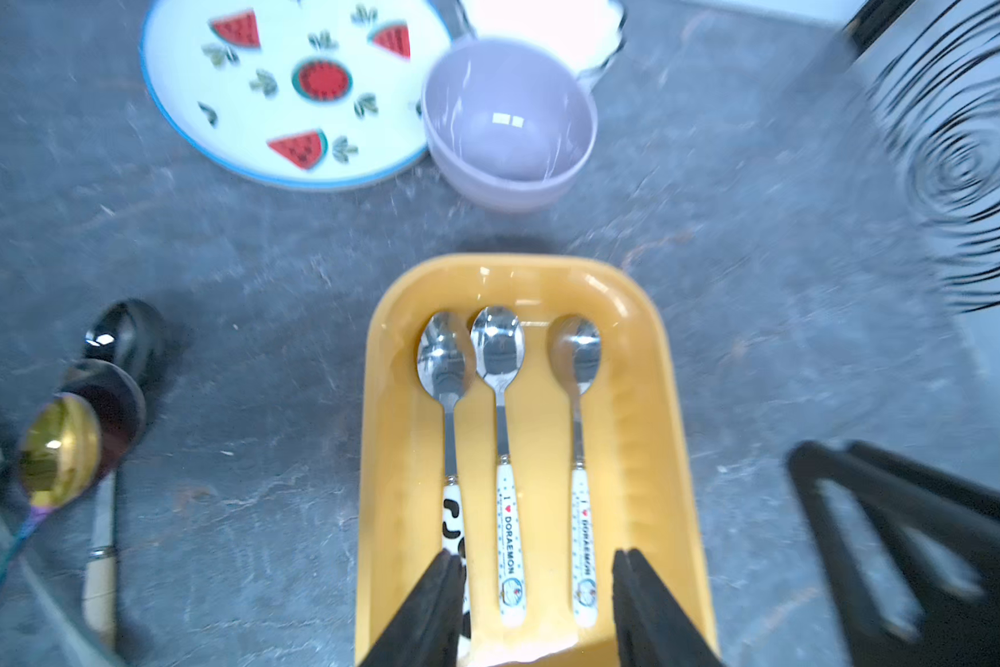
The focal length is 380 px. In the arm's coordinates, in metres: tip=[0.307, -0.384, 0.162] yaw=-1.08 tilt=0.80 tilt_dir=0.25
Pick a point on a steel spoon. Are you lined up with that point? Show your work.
Steel spoon: pixel (446, 354)
Spot straight below the gripper: (476, 511)
Gap right in the picture ≈ -0.024 m
Gap up in the picture ≈ 0.088 m
Picture right, in the arm's axes = (cos(yaw), sin(yaw)) = (cos(-1.08), sin(-1.08)) = (0.471, -0.882)
Picture up, in the arm's axes = (-sin(yaw), cos(yaw)) = (0.882, 0.471)
Move = gap right · picture right + gap up · picture up = -0.024 · (0.471, -0.882) + 0.088 · (0.882, 0.471) = (0.066, 0.063) m
Goal = tip + move = (0.307, -0.384) + (0.066, 0.063) = (0.373, -0.321) m
Distance to move = √(0.066² + 0.063²) = 0.091 m
Lined up (within 0.02 m)? 0.091 ≥ 0.02, so no
